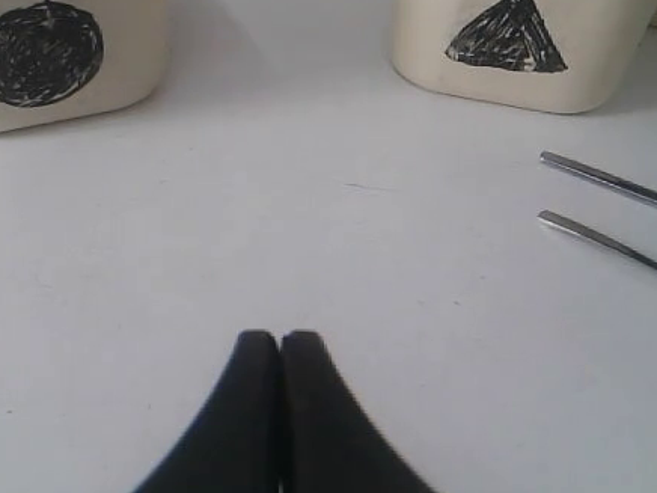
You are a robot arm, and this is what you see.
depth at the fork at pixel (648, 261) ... 0.398 meters
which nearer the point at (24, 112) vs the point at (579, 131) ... the point at (24, 112)
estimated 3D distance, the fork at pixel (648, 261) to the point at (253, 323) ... 0.209 meters
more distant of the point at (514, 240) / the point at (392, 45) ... the point at (392, 45)
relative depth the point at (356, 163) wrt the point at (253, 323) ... 0.106 meters
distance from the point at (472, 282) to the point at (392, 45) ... 0.214 meters
